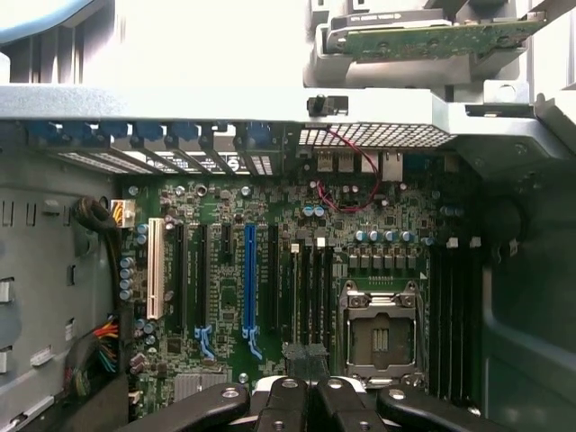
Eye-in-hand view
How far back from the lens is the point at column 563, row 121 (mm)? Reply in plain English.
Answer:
Approximately 177 mm.
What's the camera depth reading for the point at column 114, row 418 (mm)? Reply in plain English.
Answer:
The camera is 265 mm from the point at column 114, row 418.
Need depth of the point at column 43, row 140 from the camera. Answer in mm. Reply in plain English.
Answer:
Estimated at 207 mm.
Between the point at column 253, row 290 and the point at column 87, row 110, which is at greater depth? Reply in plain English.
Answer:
The farther one is the point at column 253, row 290.
